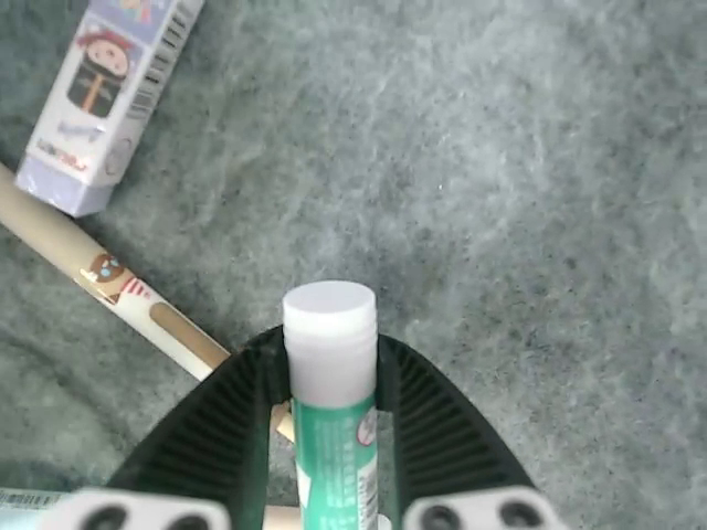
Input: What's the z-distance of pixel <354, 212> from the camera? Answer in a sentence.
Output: The photo places pixel <354, 212> at a depth of 13.7 cm.
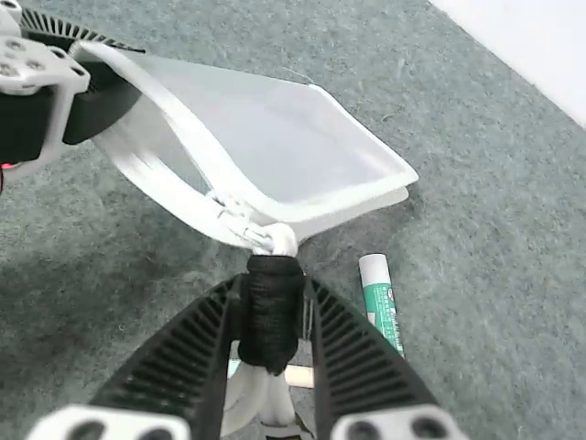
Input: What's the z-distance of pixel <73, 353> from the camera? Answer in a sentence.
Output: The photo places pixel <73, 353> at a depth of 25.0 cm.
